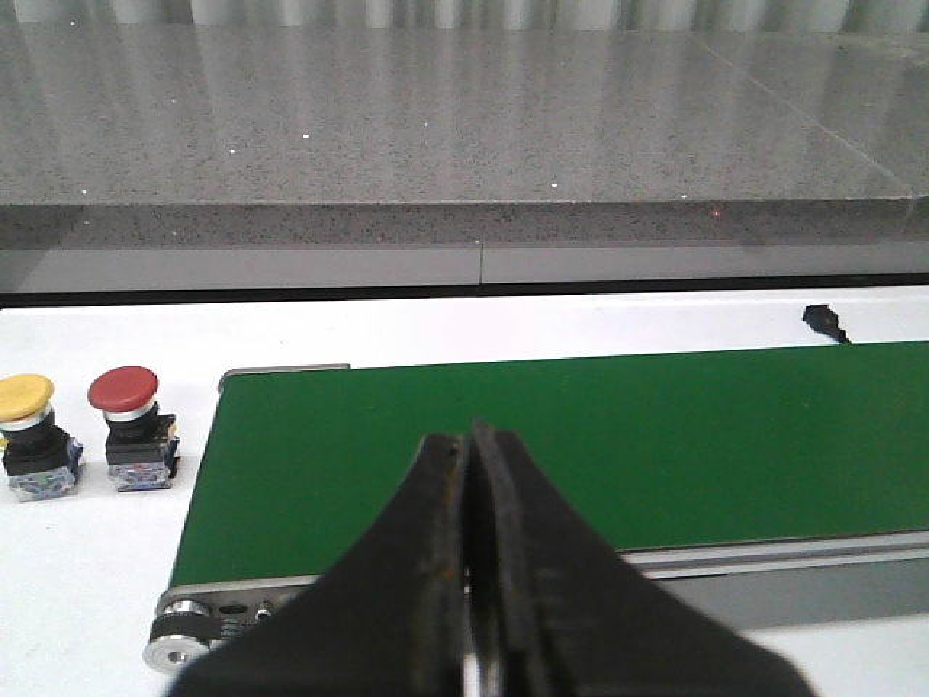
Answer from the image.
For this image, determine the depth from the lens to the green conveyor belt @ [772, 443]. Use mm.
402 mm
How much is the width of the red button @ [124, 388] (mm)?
38 mm
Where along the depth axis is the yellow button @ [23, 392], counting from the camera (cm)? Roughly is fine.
42 cm
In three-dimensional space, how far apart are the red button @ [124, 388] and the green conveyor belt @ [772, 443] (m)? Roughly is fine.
0.38 m
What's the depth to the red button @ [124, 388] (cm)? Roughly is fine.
42 cm
